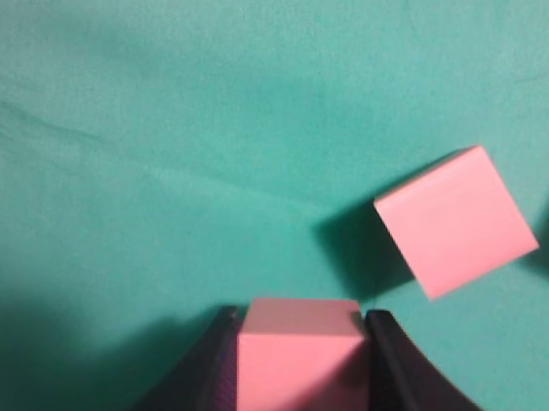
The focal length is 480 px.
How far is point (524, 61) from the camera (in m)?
0.146
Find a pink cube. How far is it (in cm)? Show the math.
Location: (301, 402)
Opposite edges: (238, 376), (368, 376)
Size in pixels = 368 − 238 = 130 px
True size ≈ 2.8 cm
Distance from the camera = focal length × true size / size in pixels = 480 × 2.8 / 130 = 10.3 cm
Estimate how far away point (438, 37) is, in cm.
15.0
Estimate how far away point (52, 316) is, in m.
0.179
